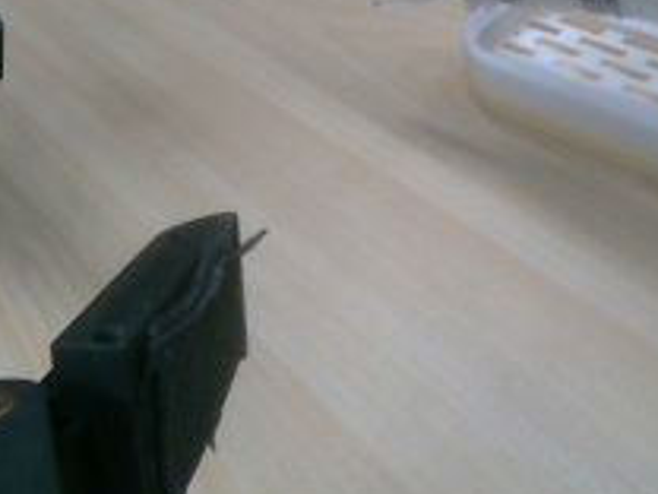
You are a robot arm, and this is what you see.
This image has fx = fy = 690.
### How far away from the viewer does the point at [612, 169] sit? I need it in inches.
Approx. 9.7 in

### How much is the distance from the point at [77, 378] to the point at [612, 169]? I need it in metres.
Approx. 0.222 m

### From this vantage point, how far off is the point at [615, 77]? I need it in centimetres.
Approx. 25.8 cm

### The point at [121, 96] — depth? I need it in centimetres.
Approx. 35.7 cm

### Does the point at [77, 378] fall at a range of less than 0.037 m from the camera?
No

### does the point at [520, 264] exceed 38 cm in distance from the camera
No

